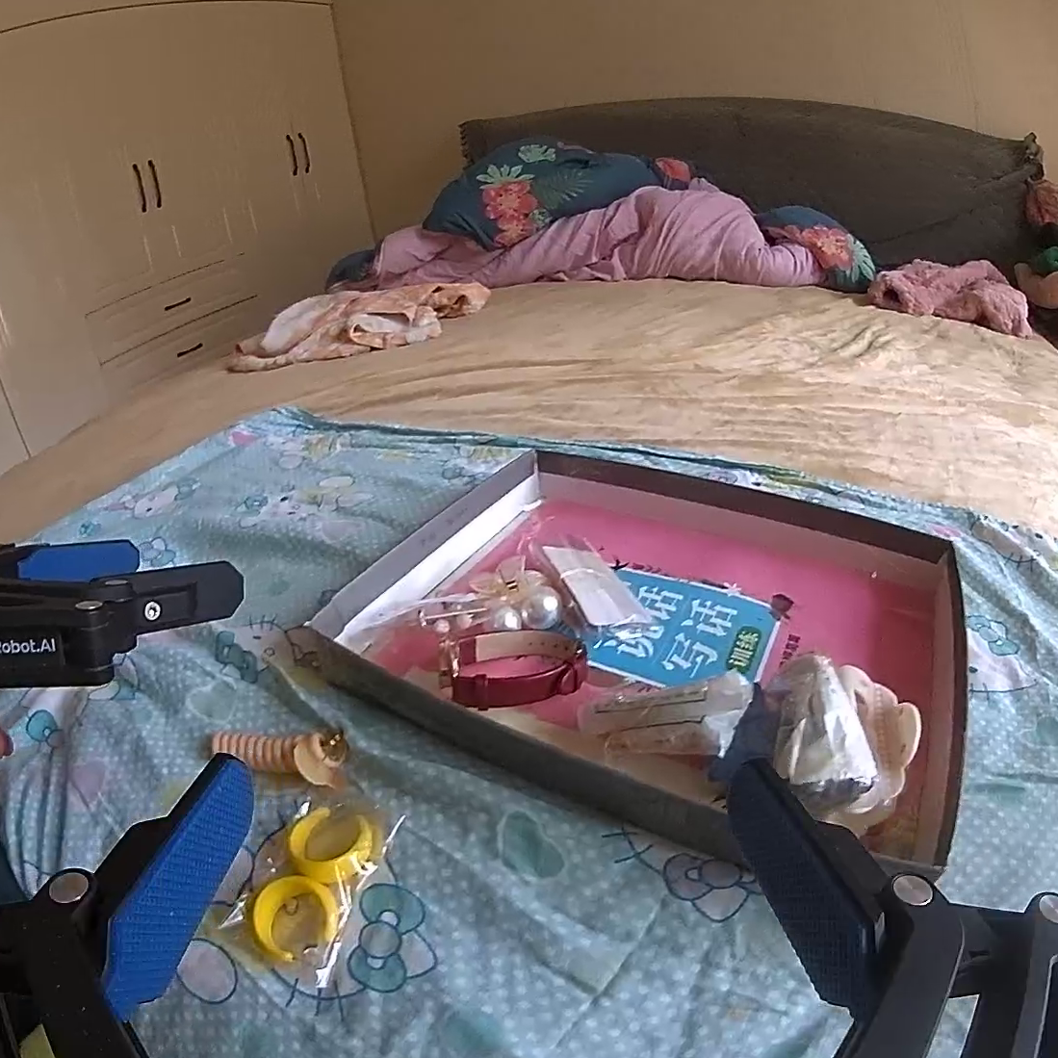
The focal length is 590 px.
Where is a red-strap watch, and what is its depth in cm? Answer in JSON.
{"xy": [534, 647], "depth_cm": 29.8}
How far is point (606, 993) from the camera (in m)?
0.170
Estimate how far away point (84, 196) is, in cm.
135.8
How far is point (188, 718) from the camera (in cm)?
29.5
